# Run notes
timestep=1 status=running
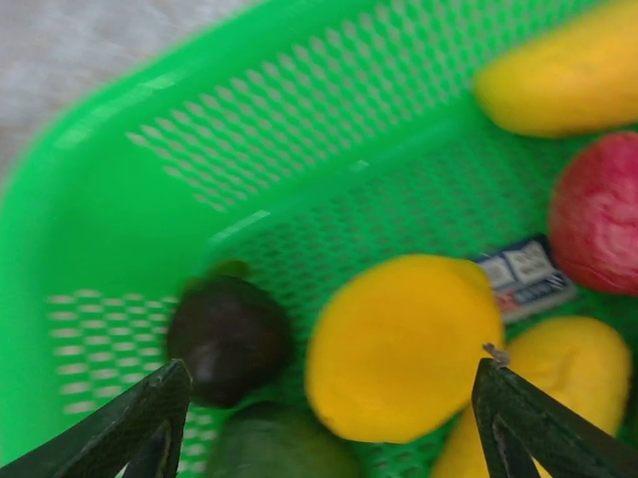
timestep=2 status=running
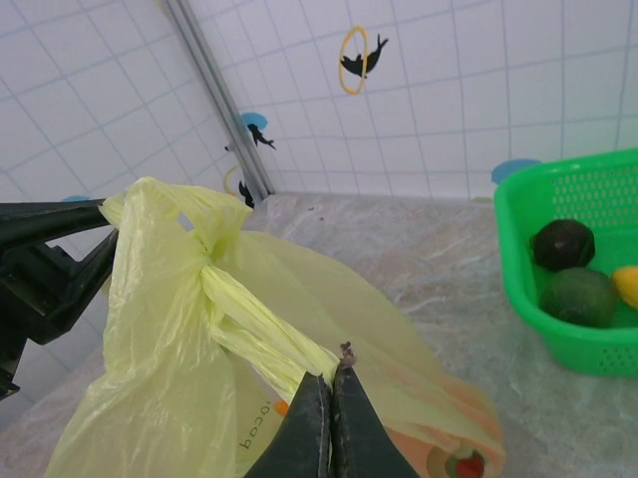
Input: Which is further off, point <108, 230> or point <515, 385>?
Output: point <108, 230>
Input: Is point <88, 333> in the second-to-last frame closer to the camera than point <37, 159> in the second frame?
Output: yes
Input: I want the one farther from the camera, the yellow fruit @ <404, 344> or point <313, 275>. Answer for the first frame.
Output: point <313, 275>
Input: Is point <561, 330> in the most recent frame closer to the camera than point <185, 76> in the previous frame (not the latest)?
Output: no
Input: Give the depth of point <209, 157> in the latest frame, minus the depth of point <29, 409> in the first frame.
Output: 0.710 meters
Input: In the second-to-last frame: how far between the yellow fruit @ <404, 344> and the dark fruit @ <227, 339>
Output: 0.071 meters
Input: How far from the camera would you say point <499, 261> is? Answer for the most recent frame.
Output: 0.500 meters
